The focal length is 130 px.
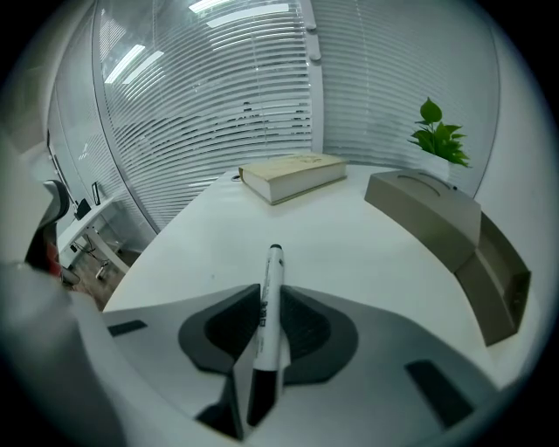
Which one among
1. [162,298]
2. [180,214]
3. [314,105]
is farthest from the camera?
[314,105]

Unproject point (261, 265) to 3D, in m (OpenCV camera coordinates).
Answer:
(-0.017, 0.046, 0.136)

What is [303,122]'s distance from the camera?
352 mm

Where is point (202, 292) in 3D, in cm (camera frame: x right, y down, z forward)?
(-7.6, 7.1, 11.5)

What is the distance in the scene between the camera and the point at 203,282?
124mm

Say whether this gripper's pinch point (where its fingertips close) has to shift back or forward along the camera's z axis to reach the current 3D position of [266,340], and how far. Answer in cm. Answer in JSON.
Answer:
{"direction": "back", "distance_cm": 2.3}

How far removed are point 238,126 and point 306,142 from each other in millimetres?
231

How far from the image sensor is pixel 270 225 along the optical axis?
18.7cm

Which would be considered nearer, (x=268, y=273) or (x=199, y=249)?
(x=268, y=273)

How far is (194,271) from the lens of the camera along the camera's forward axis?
13.5cm

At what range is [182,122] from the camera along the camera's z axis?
1.186 feet

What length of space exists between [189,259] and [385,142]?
620 millimetres

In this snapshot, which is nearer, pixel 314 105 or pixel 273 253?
pixel 273 253

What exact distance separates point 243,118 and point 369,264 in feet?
1.634

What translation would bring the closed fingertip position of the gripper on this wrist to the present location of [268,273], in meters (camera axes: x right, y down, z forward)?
(-0.001, -0.005, 0.012)

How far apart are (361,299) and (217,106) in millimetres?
578

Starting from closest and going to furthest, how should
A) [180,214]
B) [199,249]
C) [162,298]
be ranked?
[162,298], [199,249], [180,214]

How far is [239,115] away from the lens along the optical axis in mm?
353

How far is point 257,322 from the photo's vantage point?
97 millimetres

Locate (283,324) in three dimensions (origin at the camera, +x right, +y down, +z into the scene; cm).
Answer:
(0.5, 8.6, 9.6)

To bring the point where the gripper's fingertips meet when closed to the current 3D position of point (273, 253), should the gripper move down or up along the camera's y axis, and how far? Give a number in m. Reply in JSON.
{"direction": "up", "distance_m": 0.021}

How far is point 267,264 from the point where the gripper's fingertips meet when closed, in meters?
0.024

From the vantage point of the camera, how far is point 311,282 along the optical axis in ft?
0.378

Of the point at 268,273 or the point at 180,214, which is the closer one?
the point at 268,273

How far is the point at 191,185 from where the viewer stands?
54.1 centimetres

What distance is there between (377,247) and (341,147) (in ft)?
1.289

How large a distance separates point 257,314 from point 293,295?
1.57 inches
